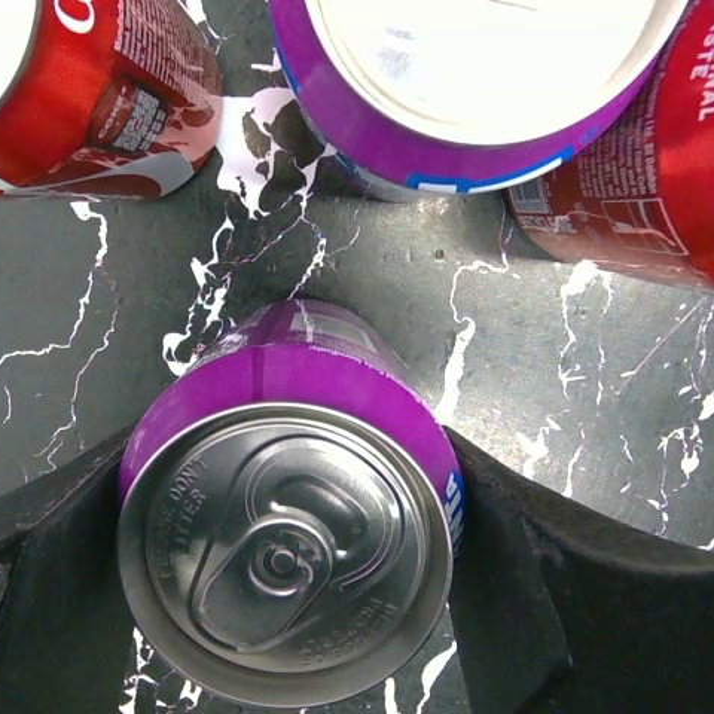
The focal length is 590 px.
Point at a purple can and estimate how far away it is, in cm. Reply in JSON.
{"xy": [292, 494], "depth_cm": 9.2}
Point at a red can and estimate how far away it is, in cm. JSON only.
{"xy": [5, 97], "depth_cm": 8.6}
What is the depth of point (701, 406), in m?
0.20
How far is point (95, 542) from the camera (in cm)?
9.5
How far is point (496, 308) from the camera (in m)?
0.20
